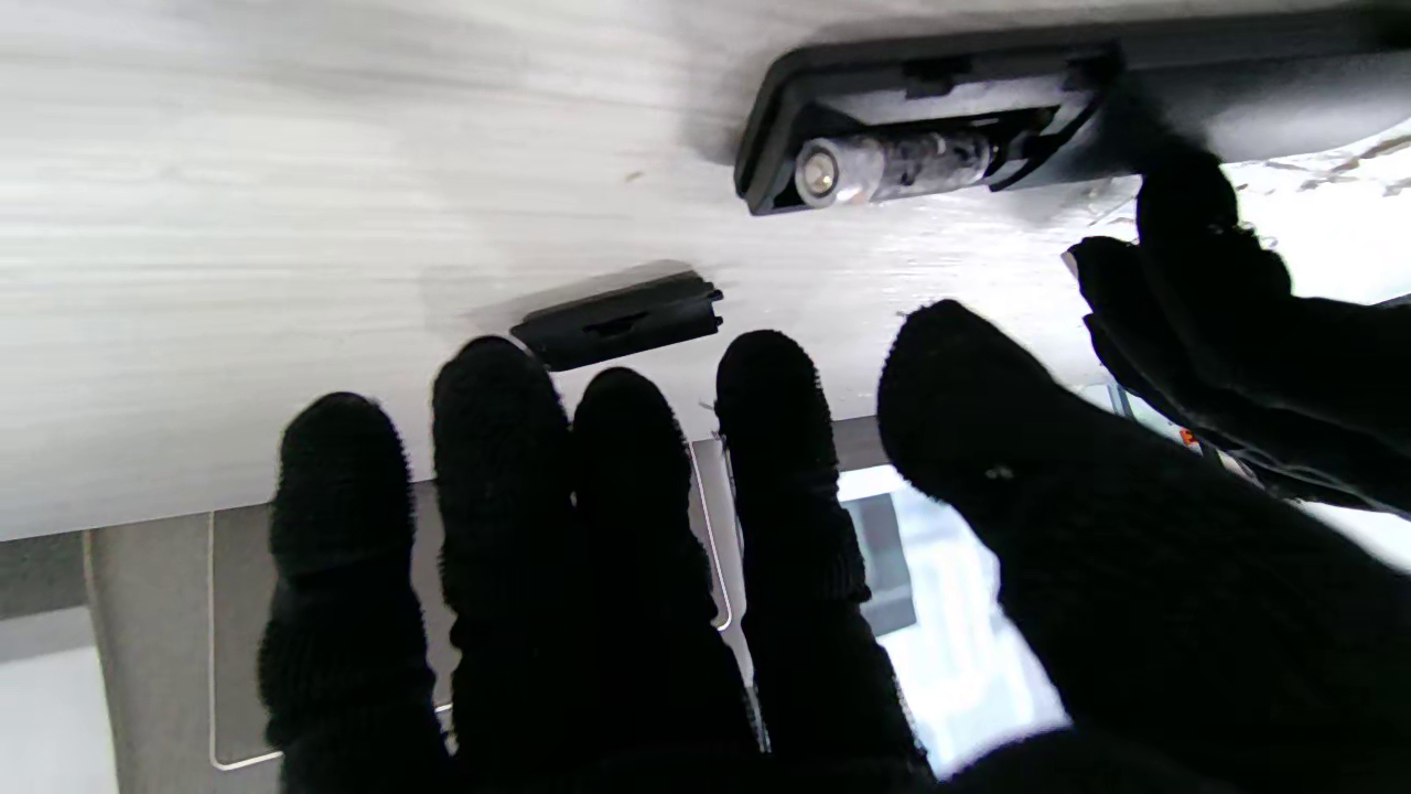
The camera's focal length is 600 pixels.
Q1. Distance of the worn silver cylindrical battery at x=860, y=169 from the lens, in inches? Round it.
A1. 4 inches.

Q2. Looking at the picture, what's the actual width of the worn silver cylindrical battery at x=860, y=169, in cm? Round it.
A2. 1 centimeter.

